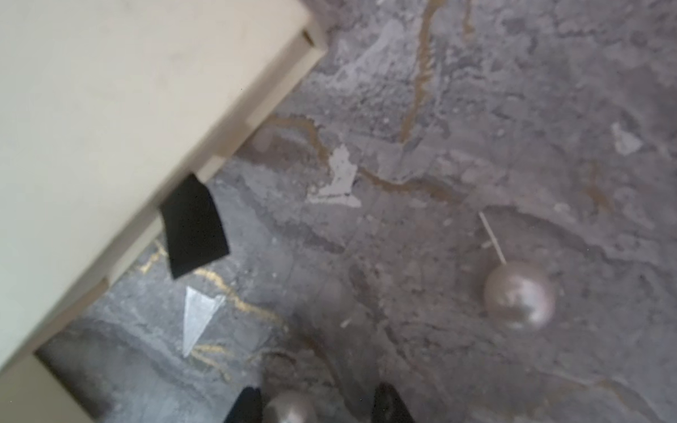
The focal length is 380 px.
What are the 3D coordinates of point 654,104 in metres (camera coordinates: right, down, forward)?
(0.065, -0.021, 0.081)

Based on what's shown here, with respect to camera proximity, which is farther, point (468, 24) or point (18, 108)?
point (468, 24)

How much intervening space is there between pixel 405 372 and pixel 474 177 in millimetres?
49

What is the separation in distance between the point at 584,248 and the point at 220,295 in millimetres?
87

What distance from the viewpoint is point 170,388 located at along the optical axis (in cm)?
10.4

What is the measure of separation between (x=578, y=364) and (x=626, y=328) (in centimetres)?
1.3

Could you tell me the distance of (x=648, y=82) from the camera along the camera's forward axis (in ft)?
0.262

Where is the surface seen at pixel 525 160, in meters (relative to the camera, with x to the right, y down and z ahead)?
(0.041, -0.011, 0.085)

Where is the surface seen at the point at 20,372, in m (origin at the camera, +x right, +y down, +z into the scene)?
(-0.080, 0.038, 0.094)

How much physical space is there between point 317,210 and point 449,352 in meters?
0.047

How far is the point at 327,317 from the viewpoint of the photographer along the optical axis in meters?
0.097

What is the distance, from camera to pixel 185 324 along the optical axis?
0.324ft

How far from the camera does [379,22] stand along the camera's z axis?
0.079m

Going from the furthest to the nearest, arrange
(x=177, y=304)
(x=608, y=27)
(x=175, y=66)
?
(x=177, y=304)
(x=608, y=27)
(x=175, y=66)

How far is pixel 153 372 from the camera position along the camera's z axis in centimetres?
10.3

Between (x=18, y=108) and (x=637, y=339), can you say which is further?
(x=637, y=339)

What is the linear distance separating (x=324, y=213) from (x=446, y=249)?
0.097 feet

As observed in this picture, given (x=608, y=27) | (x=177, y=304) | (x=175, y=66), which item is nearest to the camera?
(x=175, y=66)

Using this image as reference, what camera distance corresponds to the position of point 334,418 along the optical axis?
0.341 ft

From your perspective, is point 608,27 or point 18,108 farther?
point 608,27

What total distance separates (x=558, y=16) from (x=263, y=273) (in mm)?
83

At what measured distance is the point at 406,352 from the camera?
0.098 meters

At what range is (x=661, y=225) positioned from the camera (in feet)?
0.286
